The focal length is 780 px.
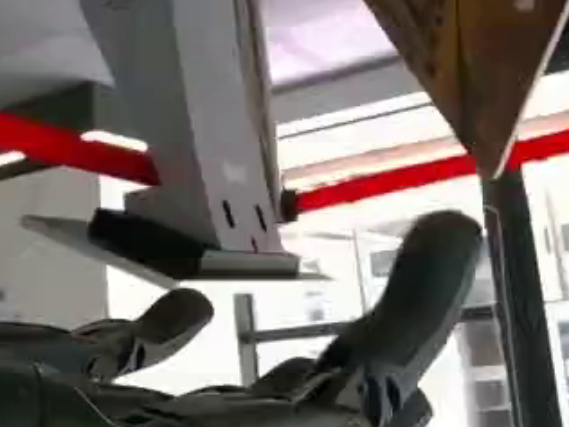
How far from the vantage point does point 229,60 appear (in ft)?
4.659

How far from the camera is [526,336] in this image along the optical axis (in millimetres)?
3382

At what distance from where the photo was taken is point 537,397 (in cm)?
332.5

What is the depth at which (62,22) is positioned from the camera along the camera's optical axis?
272.2 centimetres

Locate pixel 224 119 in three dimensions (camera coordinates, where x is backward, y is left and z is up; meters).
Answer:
(-1.351, 0.104, 0.162)

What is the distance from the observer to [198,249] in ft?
3.905

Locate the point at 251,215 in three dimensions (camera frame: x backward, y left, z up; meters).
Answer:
(-1.333, 0.057, -0.003)

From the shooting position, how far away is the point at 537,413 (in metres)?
3.312

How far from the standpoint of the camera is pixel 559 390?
3329 millimetres

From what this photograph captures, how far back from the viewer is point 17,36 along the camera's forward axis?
2.787 m

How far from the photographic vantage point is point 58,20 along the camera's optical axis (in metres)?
2.697
